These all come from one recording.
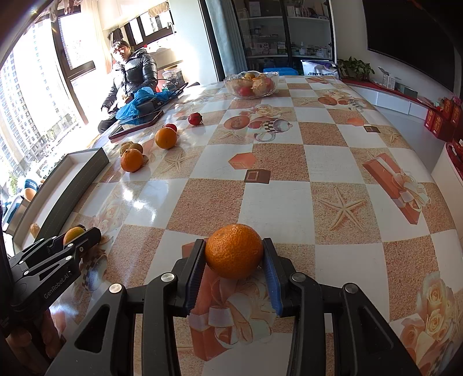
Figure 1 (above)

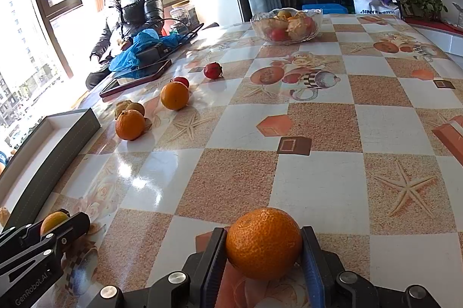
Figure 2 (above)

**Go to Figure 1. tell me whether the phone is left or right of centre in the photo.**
Left

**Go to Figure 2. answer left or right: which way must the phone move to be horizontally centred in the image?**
Right

